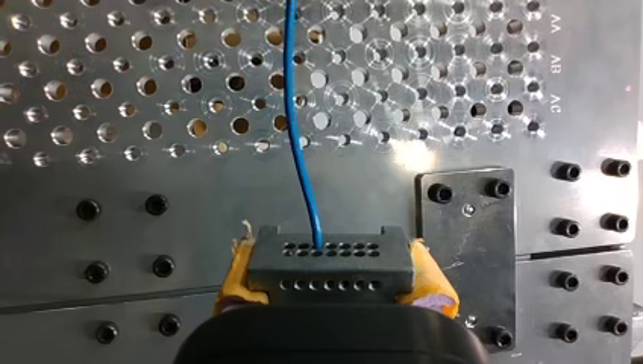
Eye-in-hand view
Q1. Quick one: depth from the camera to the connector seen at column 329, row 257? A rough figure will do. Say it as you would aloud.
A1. Eleven centimetres.

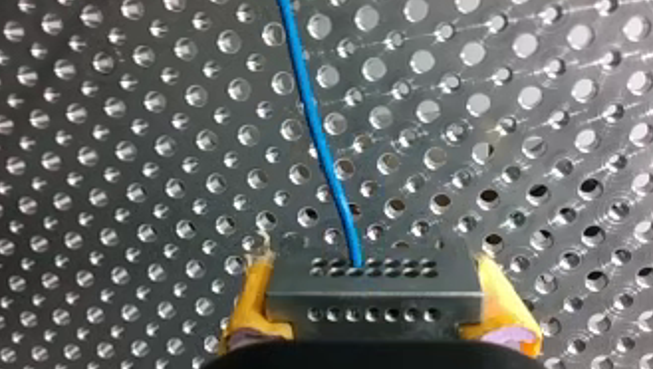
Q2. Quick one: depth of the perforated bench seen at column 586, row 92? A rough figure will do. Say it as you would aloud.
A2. Twenty-three centimetres.

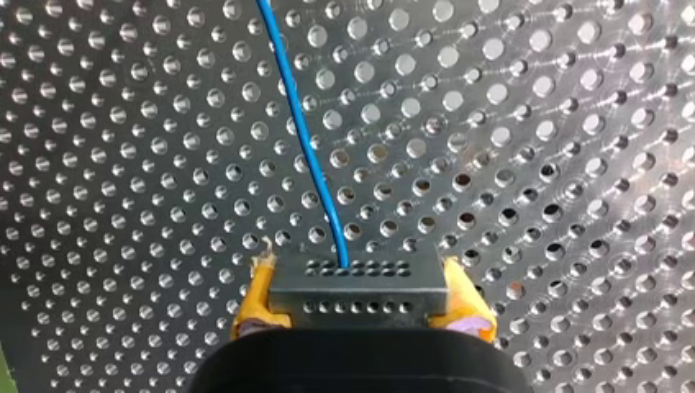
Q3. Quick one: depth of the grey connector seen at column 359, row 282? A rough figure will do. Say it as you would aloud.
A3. Twelve centimetres.

